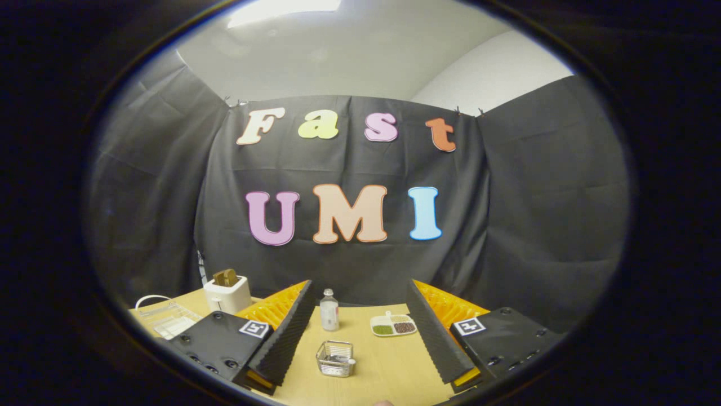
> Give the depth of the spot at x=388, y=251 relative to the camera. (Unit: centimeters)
85.5 cm
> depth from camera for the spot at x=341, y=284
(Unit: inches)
32.2 in
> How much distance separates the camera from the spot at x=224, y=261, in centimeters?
77.3 cm
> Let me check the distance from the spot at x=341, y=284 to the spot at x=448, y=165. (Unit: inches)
37.7 in
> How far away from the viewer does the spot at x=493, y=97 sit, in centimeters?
94.5 cm
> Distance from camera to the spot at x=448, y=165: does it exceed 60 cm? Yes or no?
yes
